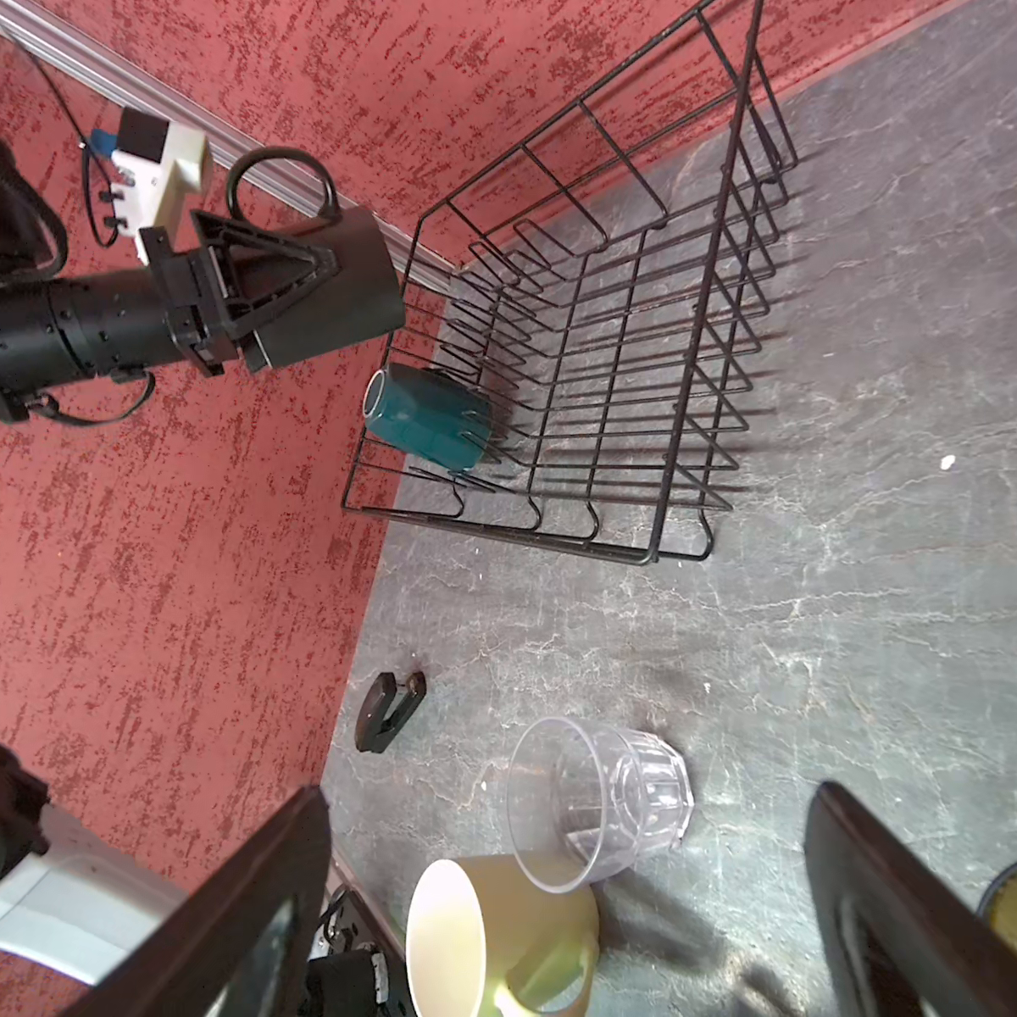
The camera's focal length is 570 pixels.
Question: the teal mug at (425,411), width
In inches, please. Digits only.
Answer: 3.1

Question: Please, the length of the teal mug at (425,411) (inches)? Digits only.
Answer: 4.9

